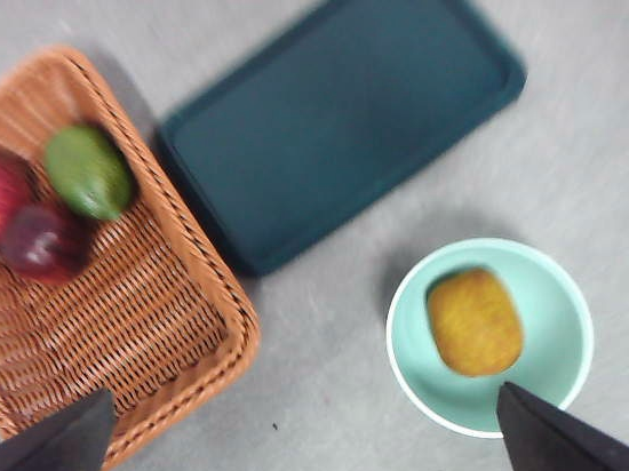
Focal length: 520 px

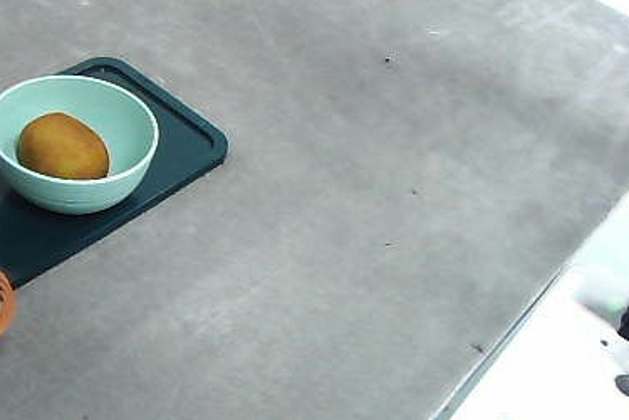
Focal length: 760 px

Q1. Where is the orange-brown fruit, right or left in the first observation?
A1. right

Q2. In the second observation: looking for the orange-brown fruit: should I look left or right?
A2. left

